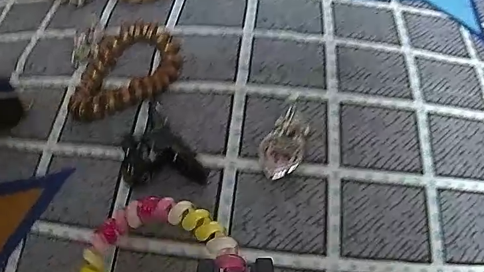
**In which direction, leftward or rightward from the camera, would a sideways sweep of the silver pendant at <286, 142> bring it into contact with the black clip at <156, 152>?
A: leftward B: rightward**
A

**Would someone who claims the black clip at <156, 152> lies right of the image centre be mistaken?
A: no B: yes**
B

